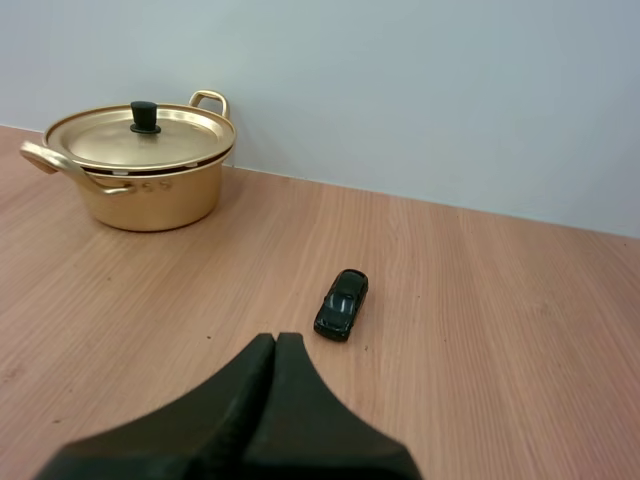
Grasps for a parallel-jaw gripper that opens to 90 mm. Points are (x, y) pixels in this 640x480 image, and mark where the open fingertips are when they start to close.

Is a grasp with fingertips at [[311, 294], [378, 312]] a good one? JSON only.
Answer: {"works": true}

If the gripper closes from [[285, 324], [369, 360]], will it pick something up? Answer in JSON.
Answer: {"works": false, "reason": "slips"}

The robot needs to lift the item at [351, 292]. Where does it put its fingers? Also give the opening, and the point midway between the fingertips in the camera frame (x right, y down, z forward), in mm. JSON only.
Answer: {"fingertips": [[312, 298], [372, 319]], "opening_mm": 50, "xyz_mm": [15, 51, 304]}

